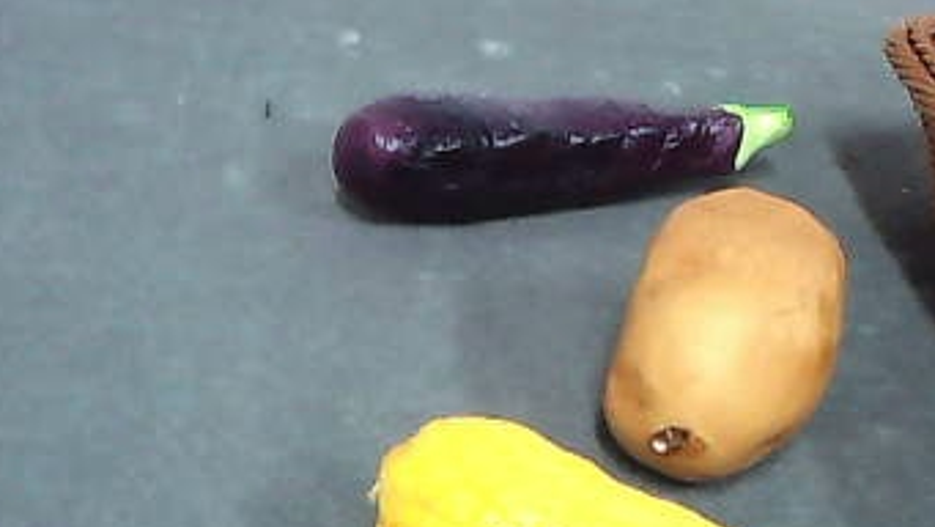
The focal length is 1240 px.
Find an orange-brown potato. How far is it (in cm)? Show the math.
Position in the image: (722, 363)
Edges: (630, 305), (833, 373)
Size in the image = √((833 − 630)² + (373 − 305)²) = 214 px
Real size ≈ 5.4 cm
Distance from the camera = focal length × real size ÷ size in the image = 1240 × 5.4 ÷ 214 = 31.3 cm
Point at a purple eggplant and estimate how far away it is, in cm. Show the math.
Position in the image: (412, 157)
Edges: (562, 100), (562, 207)
Size in the image = 207 − 100 = 107 px
Real size ≈ 3.7 cm
Distance from the camera = focal length × real size ÷ size in the image = 1240 × 3.7 ÷ 107 = 42.9 cm
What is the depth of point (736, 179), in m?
0.480
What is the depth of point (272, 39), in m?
0.534
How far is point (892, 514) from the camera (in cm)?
32.4
